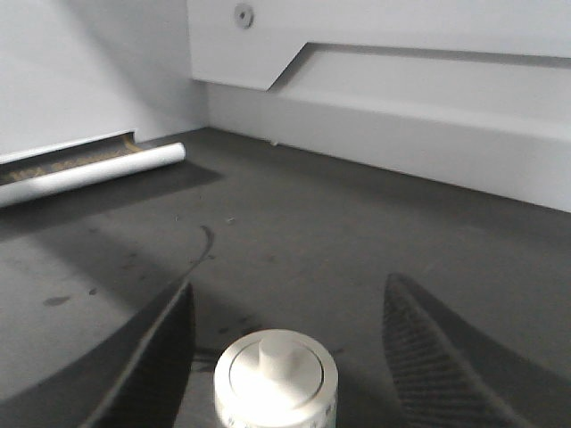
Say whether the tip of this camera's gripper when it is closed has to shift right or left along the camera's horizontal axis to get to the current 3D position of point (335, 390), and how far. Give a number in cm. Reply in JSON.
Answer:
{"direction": "right", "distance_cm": 3.2}

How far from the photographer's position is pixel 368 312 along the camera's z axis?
0.484m

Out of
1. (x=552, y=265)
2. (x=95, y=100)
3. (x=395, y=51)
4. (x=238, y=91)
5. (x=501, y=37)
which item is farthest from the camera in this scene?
(x=238, y=91)

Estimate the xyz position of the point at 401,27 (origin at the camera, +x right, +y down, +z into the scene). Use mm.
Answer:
(206, -308, 789)

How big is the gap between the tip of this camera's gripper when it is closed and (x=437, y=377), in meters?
0.046

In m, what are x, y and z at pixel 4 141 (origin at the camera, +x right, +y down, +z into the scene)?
(-0.537, -0.111, 0.844)

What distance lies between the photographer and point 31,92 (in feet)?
2.845

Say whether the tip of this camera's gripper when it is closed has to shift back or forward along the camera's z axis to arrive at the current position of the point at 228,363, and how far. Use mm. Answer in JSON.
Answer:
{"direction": "forward", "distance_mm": 178}

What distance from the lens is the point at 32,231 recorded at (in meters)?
0.646

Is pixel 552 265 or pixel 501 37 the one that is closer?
pixel 552 265

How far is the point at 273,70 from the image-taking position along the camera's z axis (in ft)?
3.294

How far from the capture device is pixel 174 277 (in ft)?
1.768

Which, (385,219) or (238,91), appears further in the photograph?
(238,91)

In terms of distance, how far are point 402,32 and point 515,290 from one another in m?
0.490

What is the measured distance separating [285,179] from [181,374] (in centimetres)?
75.5

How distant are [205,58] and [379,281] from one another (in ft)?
2.662

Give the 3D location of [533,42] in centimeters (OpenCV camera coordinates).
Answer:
(37.2, -23.7, 66.8)

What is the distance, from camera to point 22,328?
0.450 meters

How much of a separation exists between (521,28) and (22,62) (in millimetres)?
873

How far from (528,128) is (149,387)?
30.78 inches

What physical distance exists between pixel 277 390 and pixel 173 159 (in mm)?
700

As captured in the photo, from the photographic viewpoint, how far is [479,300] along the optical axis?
50.6cm

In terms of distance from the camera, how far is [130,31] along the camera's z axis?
1003mm

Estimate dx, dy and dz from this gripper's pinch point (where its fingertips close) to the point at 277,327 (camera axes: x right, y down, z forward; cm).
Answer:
(-1.0, 10.3, 33.6)

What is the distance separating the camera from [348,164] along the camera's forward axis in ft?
3.106

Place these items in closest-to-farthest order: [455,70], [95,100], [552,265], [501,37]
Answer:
1. [552,265]
2. [501,37]
3. [455,70]
4. [95,100]

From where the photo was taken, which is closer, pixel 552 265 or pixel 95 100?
pixel 552 265
